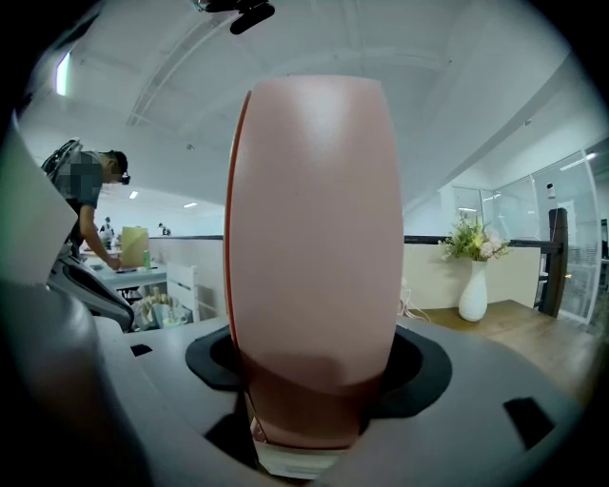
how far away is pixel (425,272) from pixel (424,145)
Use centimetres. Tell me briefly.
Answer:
Measured point to point, pixel (424,145) and pixel (425,272) are 323.3 cm apart.
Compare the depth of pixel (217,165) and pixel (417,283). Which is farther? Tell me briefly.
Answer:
Seen from the camera, of pixel (217,165) and pixel (417,283) the further one is pixel (217,165).
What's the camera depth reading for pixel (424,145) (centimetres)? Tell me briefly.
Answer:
In this image, the depth of pixel (424,145) is roughly 208.9 cm.
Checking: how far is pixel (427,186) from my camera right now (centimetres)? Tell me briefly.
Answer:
The range from the camera to pixel (427,186) is 263.3 cm.
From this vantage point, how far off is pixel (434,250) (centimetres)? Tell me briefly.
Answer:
Pixel (434,250) has a depth from the camera of 43.3 cm.
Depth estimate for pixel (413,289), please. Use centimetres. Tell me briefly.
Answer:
In camera coordinates, pixel (413,289) has a depth of 46.0 cm.
